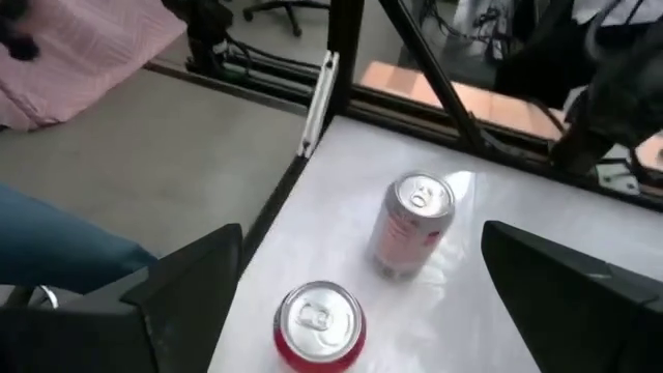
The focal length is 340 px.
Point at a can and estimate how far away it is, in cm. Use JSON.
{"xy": [318, 317], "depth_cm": 22.7}
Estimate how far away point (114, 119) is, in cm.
162.5
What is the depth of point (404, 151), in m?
0.510
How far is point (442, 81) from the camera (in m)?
0.441
